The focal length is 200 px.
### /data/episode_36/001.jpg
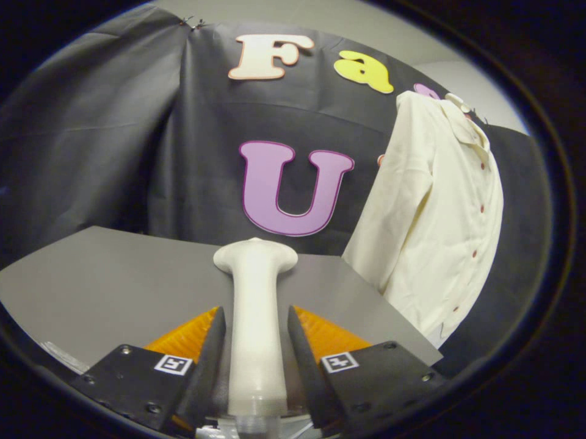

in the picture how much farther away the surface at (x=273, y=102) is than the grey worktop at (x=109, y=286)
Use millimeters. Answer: Approx. 356 mm
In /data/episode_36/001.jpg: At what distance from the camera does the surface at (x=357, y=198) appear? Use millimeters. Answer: Approx. 601 mm
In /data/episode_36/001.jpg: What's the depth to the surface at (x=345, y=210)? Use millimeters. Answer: Approx. 609 mm
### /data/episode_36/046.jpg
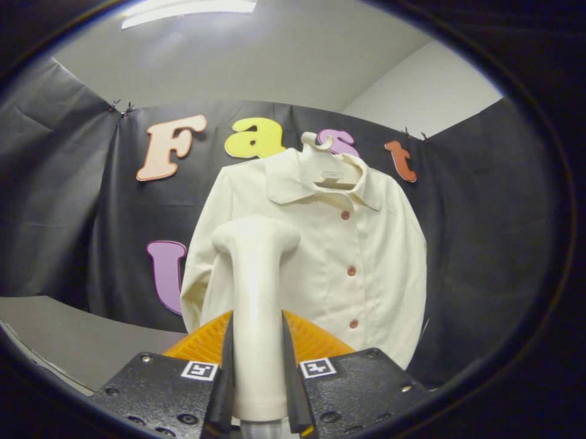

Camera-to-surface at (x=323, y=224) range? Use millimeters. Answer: Approx. 301 mm
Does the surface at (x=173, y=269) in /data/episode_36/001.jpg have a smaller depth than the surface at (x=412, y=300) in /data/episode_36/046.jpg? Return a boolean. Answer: True
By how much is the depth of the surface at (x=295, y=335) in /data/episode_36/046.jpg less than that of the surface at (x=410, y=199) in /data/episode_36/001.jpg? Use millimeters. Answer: 125 mm
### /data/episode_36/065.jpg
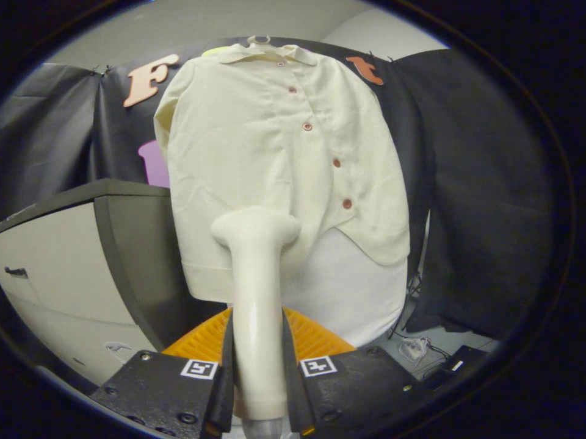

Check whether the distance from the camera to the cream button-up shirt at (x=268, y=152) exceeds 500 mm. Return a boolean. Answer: False
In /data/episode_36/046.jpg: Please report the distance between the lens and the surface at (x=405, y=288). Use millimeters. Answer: Approx. 311 mm
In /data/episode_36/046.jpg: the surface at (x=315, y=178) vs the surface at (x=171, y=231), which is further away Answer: The surface at (x=171, y=231)
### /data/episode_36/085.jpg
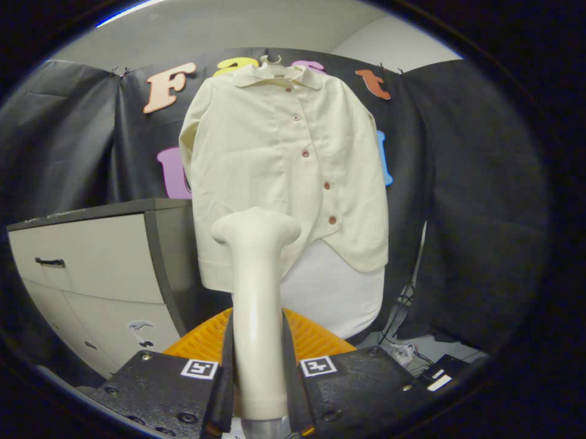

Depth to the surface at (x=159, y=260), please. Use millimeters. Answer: Approx. 200 mm
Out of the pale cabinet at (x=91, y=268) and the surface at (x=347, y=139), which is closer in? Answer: The pale cabinet at (x=91, y=268)
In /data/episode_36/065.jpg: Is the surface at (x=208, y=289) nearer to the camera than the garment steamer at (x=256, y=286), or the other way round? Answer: The garment steamer at (x=256, y=286)
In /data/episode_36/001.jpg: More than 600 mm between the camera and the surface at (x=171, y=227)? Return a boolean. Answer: False
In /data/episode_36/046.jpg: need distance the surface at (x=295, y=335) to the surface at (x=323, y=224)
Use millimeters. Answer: Approx. 218 mm
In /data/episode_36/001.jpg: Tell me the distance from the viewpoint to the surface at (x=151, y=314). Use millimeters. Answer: Approx. 117 mm
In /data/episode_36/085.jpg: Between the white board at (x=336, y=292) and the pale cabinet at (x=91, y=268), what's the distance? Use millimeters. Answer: Approx. 453 mm
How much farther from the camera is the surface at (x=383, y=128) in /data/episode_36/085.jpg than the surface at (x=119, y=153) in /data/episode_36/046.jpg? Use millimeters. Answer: 297 mm
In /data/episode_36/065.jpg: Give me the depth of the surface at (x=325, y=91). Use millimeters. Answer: Approx. 323 mm
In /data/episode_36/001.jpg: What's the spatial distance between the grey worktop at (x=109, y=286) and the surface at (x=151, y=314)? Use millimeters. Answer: Approx. 64 mm
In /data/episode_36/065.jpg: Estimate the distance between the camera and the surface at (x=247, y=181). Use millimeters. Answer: Approx. 276 mm
